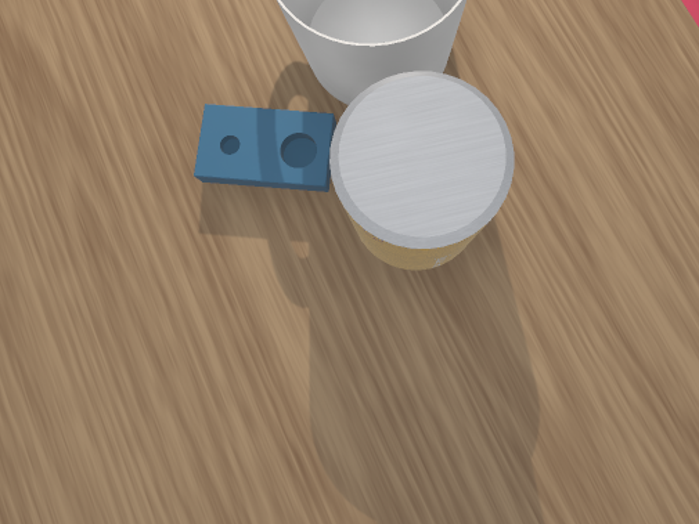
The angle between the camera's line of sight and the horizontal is 82 degrees.
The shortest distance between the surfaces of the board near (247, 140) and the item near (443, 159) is 0.6 inches.
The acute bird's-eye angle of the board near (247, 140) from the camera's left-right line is 5 degrees.
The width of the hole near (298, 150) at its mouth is 0.8 inches.
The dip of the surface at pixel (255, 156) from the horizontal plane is 0 degrees.
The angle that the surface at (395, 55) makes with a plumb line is 3 degrees.
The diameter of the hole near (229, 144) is 0.5 inches.
